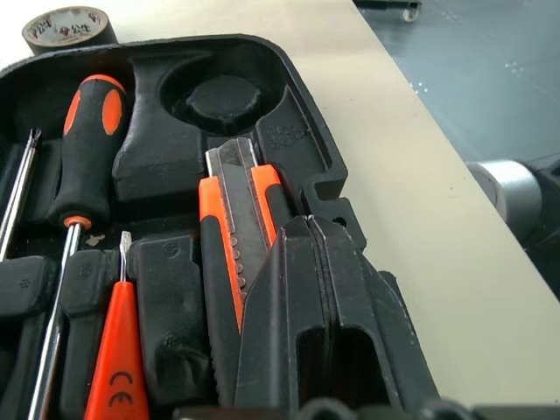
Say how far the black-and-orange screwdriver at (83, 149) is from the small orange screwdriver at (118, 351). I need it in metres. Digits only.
0.081

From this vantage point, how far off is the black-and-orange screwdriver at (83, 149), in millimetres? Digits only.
132

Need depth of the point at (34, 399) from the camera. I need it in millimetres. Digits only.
88

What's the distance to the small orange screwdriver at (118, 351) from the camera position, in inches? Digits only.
3.6

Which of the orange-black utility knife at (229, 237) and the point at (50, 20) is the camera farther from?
point at (50, 20)

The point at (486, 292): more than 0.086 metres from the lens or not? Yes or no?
Yes

